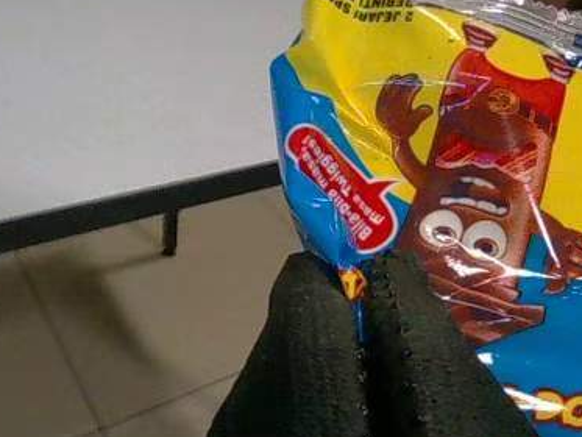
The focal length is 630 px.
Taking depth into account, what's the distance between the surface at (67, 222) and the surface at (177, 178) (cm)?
Somewhere around 4.8 cm.
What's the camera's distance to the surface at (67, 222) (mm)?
Looks like 246 mm.
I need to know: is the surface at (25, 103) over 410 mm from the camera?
no
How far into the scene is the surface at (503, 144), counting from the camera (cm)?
Close to 11.7 cm.
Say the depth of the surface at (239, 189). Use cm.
The surface at (239, 189) sits about 29.0 cm away.
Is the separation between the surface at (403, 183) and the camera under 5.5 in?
yes
